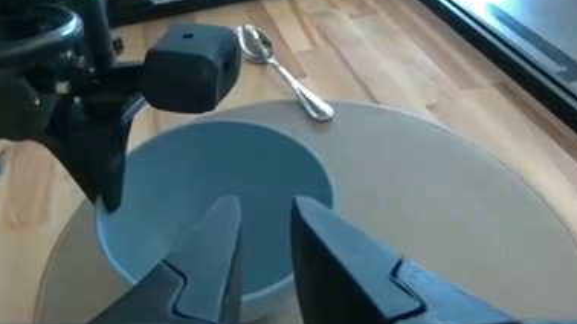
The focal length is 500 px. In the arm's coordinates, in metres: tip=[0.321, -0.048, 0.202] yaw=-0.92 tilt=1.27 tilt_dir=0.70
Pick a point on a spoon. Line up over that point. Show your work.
Spoon: pixel (284, 74)
Spot straight below the gripper: below the picture
Offset right in the picture ≈ 0.019 m
Offset up in the picture ≈ 0.379 m
Picture right, in the arm's axes = (cos(yaw), sin(yaw)) = (cos(-0.92), sin(-0.92)) = (0.606, -0.796)
Picture up, in the arm's axes = (-sin(yaw), cos(yaw)) = (0.796, 0.606)
Move = offset right × picture right + offset up × picture up = 0.019 × (0.606, -0.796) + 0.379 × (0.796, 0.606) = (0.313, 0.215) m
Goal = tip + move = (0.321, -0.048) + (0.313, 0.215) = (0.634, 0.167) m
Length of the move = √(0.313² + 0.215²) = 0.380 m
Already lined up (within 0.02 m)? 0.380 ≥ 0.02, so no
